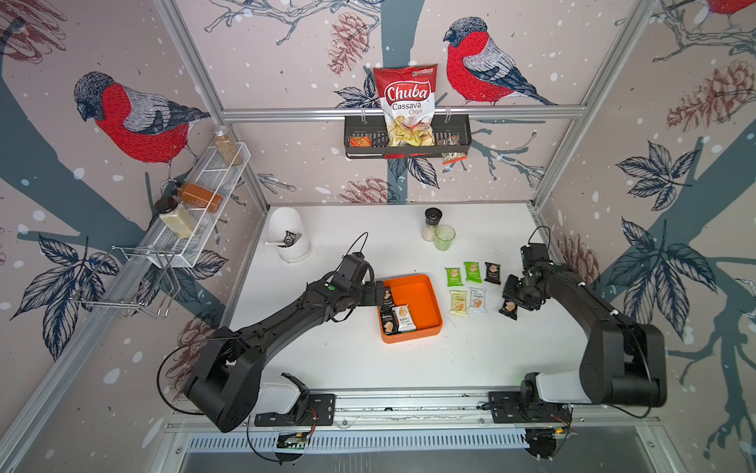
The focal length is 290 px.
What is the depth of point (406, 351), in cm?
84.7
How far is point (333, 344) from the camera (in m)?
0.86
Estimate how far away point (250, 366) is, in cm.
41.2
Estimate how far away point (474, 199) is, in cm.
126.4
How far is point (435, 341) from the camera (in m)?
0.86
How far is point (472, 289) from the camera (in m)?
0.96
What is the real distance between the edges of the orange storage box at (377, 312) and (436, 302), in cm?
19.8
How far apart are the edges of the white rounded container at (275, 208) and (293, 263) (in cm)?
20.5
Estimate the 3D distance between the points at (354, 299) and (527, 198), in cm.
94.3
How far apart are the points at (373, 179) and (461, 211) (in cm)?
39.4
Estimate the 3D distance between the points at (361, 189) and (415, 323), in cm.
60.5
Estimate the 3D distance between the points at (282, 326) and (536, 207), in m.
1.16
